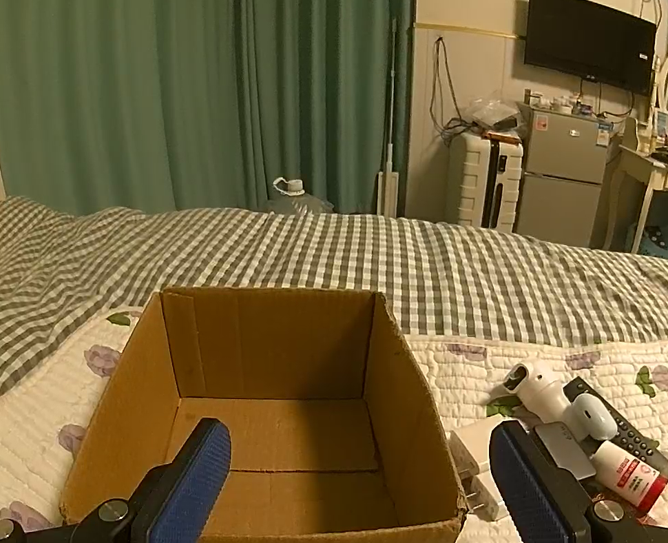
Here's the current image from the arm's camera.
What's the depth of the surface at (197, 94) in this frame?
1.69 metres.
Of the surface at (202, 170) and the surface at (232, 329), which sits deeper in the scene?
The surface at (202, 170).
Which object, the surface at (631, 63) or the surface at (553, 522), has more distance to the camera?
The surface at (631, 63).
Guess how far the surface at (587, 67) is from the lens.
1.65 metres.
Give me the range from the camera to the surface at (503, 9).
1.68 metres.
